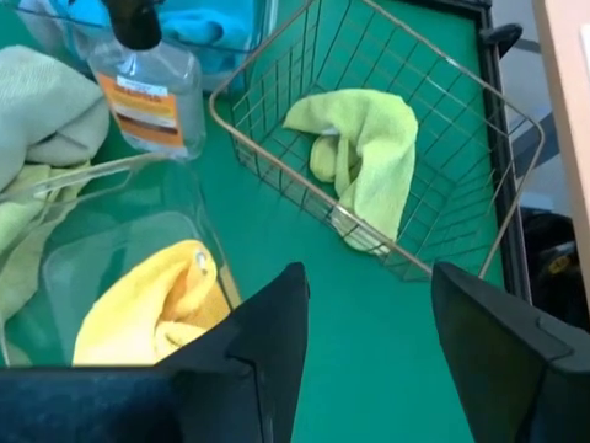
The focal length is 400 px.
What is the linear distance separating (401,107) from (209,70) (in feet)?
0.674

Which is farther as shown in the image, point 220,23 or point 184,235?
point 184,235

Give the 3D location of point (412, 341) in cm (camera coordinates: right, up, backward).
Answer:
(13.2, -13.4, -43.3)

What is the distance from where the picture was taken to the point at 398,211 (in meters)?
0.438

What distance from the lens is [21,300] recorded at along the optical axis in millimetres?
381

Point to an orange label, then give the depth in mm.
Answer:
(146,90), 336 mm

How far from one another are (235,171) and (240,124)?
0.061m

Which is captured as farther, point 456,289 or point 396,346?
point 396,346

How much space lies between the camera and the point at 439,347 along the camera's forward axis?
0.435m

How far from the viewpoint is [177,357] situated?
0.206 ft

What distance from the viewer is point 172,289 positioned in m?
0.369

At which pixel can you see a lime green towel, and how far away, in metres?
(361, 148), 0.425 metres

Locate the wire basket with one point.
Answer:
[478,174]

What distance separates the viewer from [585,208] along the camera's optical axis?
514 millimetres

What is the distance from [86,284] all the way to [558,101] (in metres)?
0.684

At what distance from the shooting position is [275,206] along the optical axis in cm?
45.9

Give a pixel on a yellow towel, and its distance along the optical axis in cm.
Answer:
(153, 309), 33.6 cm

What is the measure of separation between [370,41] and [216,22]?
0.264m

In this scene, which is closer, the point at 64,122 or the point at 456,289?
the point at 456,289

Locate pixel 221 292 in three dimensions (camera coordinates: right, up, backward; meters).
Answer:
(-0.067, -0.066, -0.376)

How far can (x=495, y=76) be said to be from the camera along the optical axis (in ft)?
1.871
